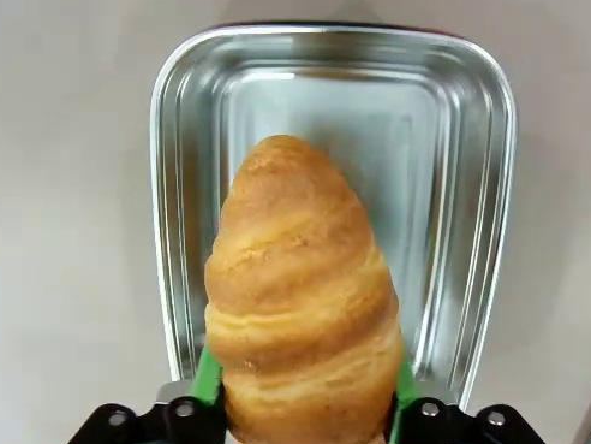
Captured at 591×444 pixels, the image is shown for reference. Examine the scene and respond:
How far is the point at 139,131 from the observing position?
20.1 cm

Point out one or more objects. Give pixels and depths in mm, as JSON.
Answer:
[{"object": "golden croissant", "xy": [300, 329], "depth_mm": 100}]

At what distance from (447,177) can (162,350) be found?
18.3cm

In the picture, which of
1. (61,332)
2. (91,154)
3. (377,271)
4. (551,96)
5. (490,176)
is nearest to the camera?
(377,271)

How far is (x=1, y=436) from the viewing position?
11.83 inches

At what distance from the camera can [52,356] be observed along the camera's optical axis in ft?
0.837

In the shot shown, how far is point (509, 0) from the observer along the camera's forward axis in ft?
0.539

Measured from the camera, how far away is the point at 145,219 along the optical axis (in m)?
0.215

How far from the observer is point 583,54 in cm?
16.7

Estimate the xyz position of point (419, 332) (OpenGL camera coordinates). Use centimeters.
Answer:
(6.4, -5.8, -21.5)

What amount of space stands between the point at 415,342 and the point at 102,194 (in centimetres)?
18.1

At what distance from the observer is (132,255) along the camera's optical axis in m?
0.223

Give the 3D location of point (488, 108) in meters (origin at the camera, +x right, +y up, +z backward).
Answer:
(0.069, 0.040, -0.141)

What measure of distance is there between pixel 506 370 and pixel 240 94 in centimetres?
20.8

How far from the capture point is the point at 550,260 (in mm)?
201

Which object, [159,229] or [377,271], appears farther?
[159,229]

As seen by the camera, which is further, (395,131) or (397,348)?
(395,131)

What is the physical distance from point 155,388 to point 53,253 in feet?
0.339
